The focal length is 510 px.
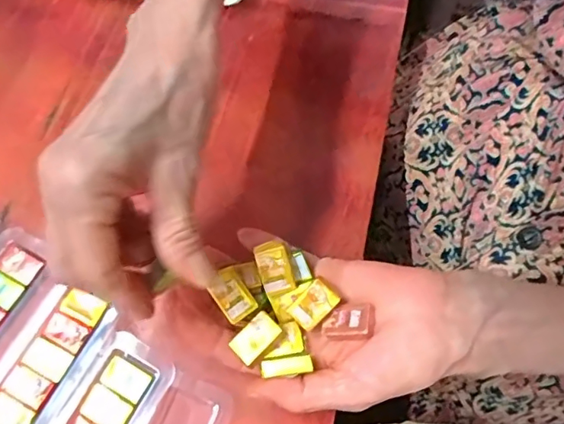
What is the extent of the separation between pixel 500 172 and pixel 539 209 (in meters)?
0.036

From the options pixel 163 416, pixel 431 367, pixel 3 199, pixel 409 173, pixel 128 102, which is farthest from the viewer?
pixel 409 173

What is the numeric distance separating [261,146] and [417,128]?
122mm

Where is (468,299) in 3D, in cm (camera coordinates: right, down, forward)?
(9.4, 4.4, 25.9)

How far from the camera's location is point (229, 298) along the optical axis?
0.852ft

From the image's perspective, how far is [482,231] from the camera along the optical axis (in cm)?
35.6

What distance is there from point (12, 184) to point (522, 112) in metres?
0.345

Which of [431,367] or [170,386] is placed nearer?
[431,367]

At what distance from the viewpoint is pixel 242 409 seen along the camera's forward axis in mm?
276

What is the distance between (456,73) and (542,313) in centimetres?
19.5

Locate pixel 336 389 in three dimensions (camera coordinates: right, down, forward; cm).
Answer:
(2.6, 8.6, 24.7)

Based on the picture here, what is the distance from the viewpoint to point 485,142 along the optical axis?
1.144 ft

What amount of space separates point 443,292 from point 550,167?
12.7cm

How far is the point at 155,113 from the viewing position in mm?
204

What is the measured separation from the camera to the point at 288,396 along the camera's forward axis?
0.250 meters

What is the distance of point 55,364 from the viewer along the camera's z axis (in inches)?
11.31

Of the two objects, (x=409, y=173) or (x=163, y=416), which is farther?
(x=409, y=173)

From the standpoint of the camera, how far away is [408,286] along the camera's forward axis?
0.262m

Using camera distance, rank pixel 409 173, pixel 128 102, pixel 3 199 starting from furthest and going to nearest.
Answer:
pixel 409 173
pixel 3 199
pixel 128 102

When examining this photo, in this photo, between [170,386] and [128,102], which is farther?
[170,386]

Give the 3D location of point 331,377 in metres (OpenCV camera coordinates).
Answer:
(0.025, 0.081, 0.251)

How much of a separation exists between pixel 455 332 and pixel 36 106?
32.0 cm

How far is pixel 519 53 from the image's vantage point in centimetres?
35.5
